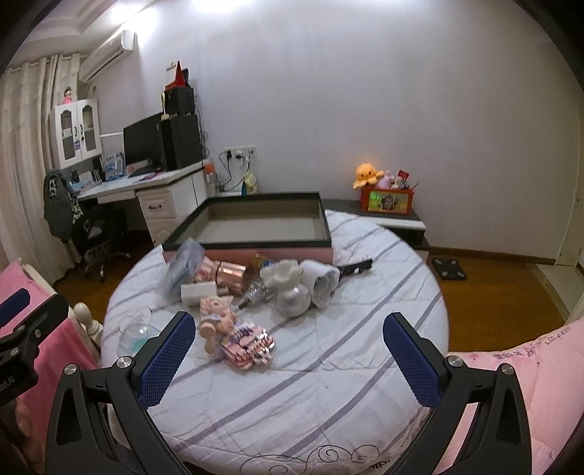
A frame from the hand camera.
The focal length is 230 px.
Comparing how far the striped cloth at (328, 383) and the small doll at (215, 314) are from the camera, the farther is the small doll.
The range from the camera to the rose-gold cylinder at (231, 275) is 12 inches.
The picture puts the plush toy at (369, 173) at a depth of 49 inches.
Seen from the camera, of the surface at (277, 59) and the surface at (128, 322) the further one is the surface at (277, 59).
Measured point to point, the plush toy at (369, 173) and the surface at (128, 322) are 53 inches apart.
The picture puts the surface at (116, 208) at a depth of 64 inches.
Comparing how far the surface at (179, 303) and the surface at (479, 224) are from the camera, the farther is the surface at (479, 224).
